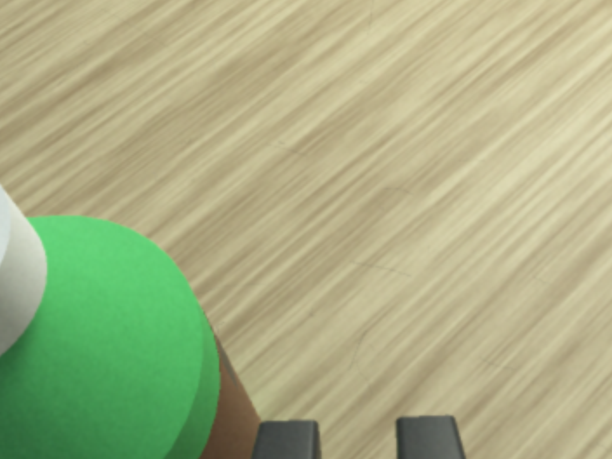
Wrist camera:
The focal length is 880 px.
the bottle at (x=30, y=388) z-depth: 13 centimeters
Euclidean the bottle at (x=30, y=388)–pixel (x=218, y=324): 14 centimeters
pixel (x=23, y=164) camera distance: 31 centimeters
